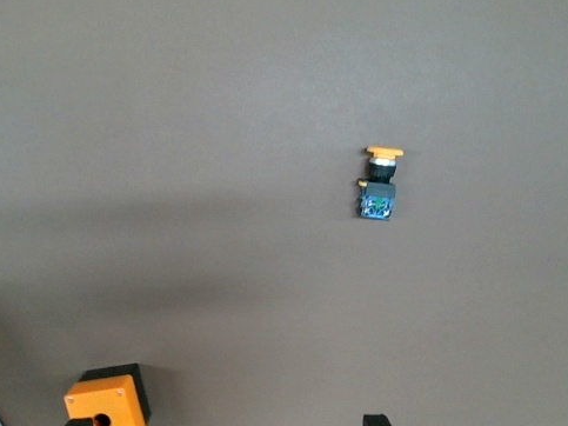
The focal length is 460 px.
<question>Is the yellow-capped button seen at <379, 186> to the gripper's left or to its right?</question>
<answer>right</answer>
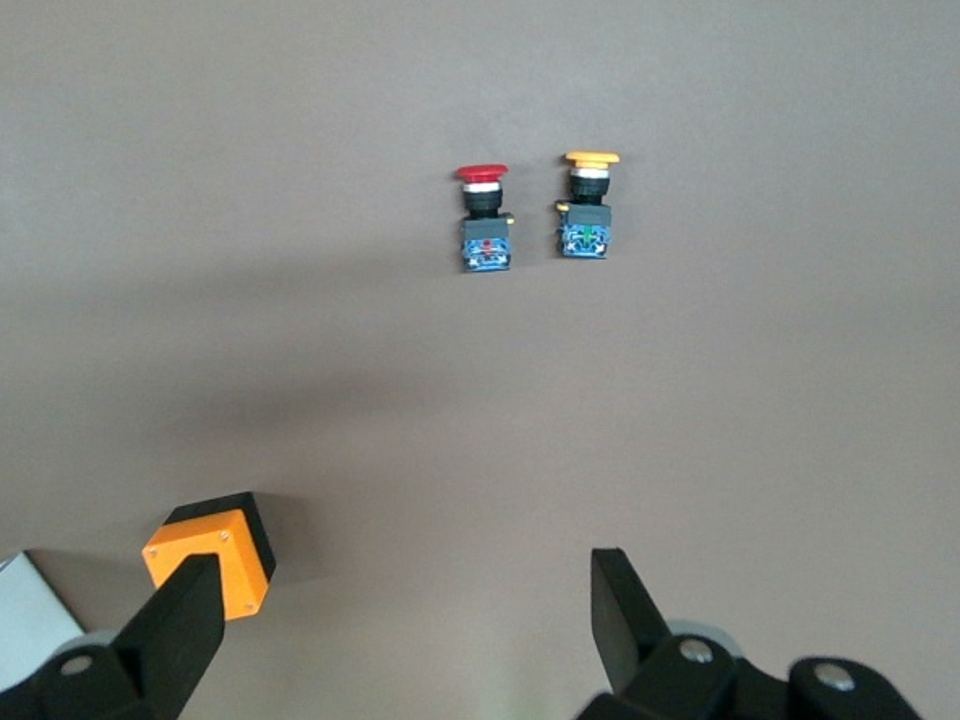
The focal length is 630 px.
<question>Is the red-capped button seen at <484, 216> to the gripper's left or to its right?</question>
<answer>right</answer>
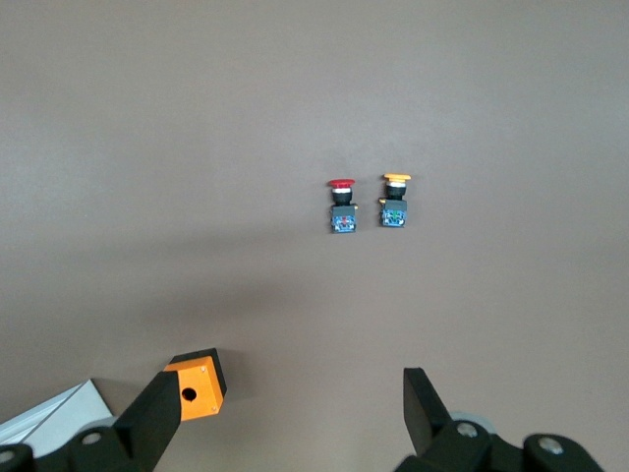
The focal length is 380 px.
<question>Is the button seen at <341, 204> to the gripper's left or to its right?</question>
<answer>right</answer>
